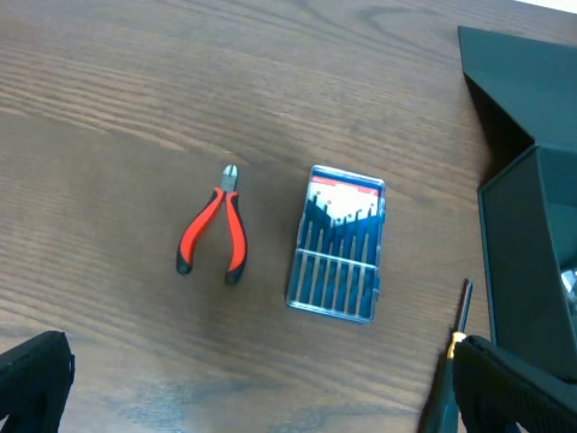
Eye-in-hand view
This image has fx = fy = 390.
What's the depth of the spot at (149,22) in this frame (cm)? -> 43.0 centimeters
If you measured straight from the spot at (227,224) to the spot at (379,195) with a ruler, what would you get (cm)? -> 14.1 centimeters
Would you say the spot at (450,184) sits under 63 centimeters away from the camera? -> yes
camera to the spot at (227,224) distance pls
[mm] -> 338 millimeters
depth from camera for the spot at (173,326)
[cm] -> 29.7 centimeters
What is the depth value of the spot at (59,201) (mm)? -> 325 millimeters
